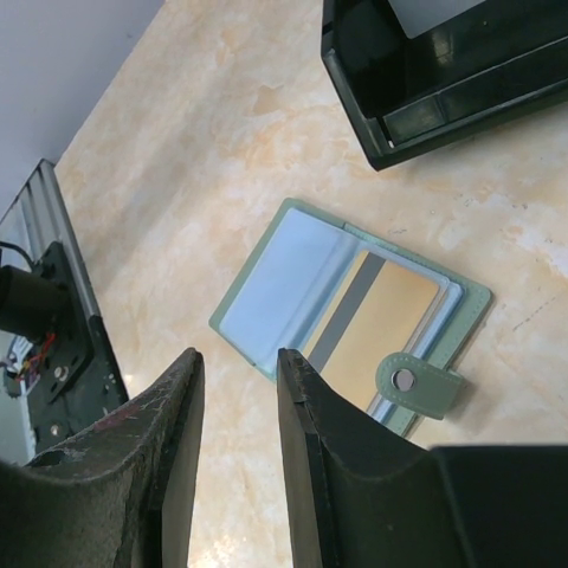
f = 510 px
Query: Test item: indicate whether the tan-gold credit card is located left or right of the gripper.
Result: right
Query: If we only count the gripper's forward direction, how far is the tan-gold credit card from the fingertips? [inches]
Result: 3.3
